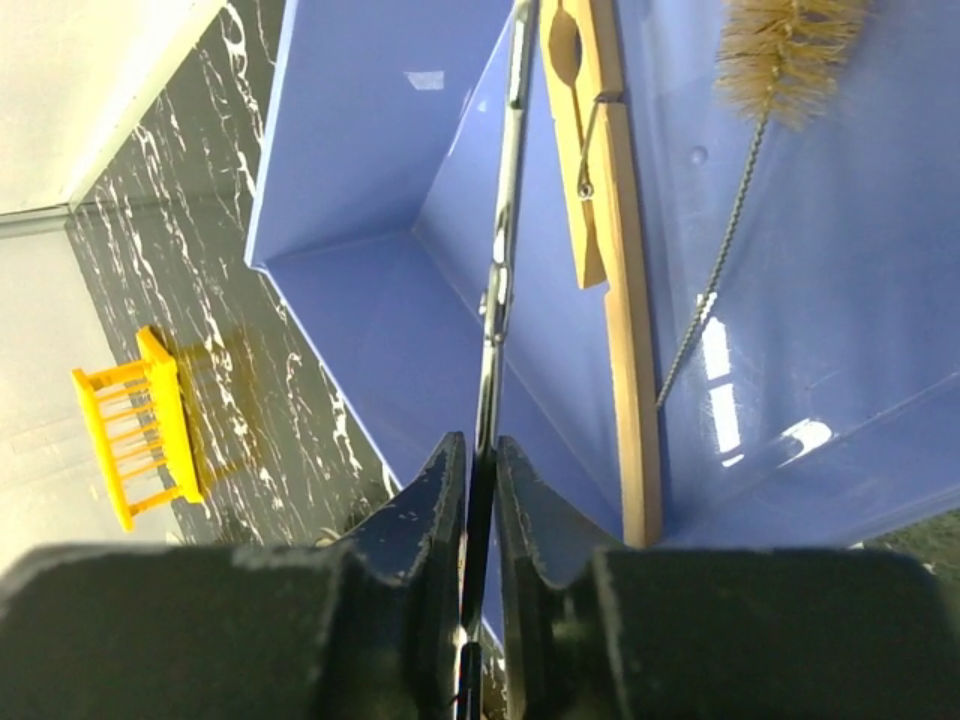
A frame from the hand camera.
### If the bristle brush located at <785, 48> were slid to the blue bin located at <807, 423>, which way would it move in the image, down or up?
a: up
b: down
b

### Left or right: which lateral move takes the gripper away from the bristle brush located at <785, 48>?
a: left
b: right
a

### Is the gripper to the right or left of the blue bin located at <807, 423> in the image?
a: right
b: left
b

